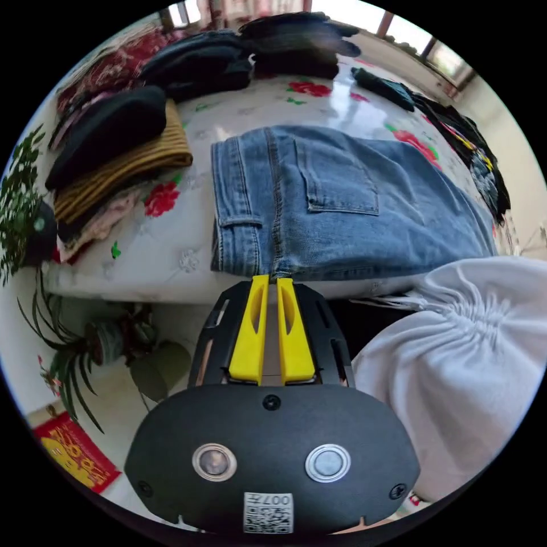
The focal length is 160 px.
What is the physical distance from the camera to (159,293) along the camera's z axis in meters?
0.207

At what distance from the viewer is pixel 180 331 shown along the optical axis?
0.986m

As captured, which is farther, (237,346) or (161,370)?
(161,370)

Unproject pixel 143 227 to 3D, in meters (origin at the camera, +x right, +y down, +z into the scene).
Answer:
(-0.216, -0.083, 0.201)

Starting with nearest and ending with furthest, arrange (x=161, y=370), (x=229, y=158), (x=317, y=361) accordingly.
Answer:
(x=317, y=361) < (x=229, y=158) < (x=161, y=370)

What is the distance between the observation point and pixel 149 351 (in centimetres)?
83.3

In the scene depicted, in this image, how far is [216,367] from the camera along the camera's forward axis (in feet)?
0.201

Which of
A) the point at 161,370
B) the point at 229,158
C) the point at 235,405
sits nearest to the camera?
the point at 235,405

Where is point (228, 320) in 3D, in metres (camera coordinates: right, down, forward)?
(-0.026, 0.023, 0.084)

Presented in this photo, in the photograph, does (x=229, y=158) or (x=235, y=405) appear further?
(x=229, y=158)

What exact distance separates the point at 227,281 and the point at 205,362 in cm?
14.6

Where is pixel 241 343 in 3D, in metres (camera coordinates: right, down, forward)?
(-0.017, 0.032, 0.073)

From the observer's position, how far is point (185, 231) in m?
0.201

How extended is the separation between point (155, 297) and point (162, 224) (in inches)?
4.56

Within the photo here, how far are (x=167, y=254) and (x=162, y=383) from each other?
84.6cm

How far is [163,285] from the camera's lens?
0.662ft

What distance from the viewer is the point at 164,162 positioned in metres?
0.178

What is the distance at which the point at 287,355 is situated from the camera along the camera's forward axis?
0.069 metres

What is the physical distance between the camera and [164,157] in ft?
0.559

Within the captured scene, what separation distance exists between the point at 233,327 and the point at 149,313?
4.163 feet

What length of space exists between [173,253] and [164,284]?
47 mm

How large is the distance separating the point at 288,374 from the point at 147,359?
1.035 meters

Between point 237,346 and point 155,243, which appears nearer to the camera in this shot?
point 237,346
